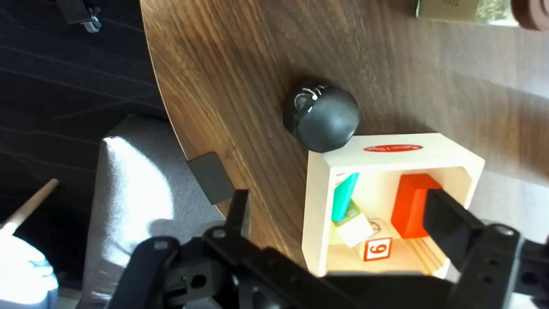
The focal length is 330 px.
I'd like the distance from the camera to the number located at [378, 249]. That's 0.312 m.
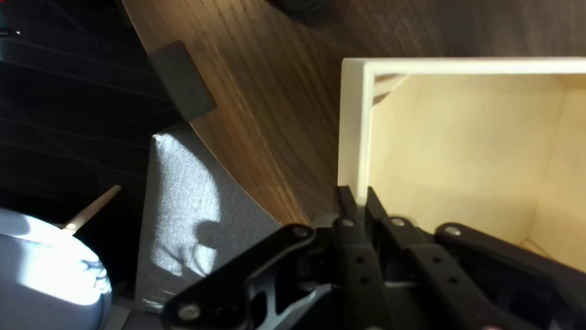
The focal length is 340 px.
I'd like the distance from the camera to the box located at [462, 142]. That's 0.226 m.
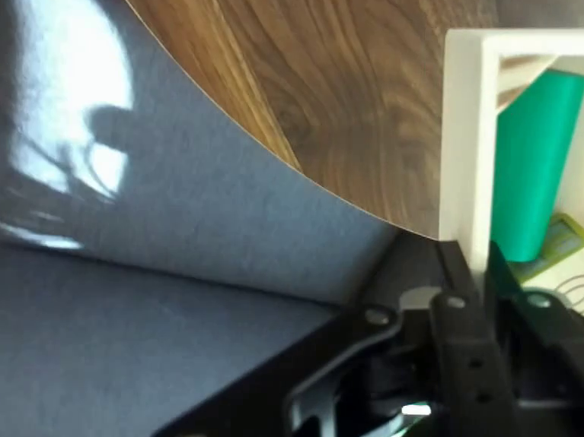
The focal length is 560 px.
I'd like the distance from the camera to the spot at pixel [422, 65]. That's 0.318 m.
